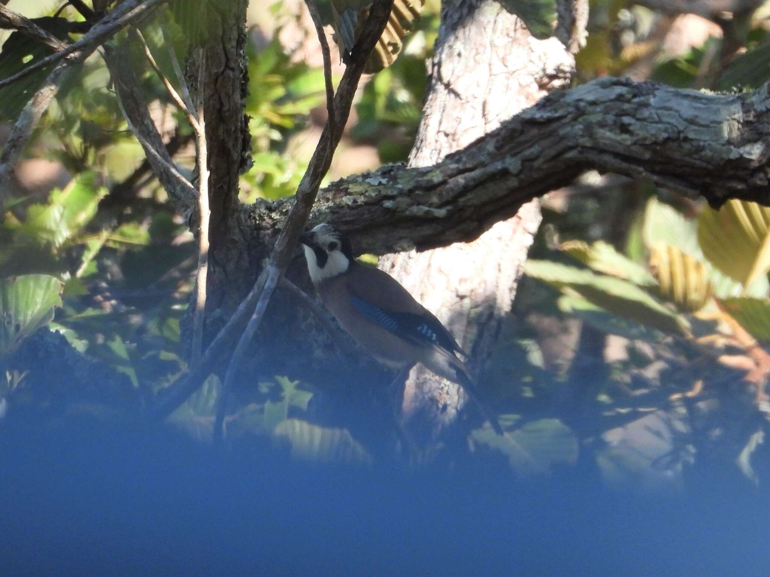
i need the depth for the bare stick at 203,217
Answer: 1.15 meters
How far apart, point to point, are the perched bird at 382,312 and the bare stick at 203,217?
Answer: 0.34 meters
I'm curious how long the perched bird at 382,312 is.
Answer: 0.34 meters
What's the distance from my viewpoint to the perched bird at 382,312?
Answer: 1.42 meters
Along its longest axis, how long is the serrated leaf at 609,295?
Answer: 0.20 meters
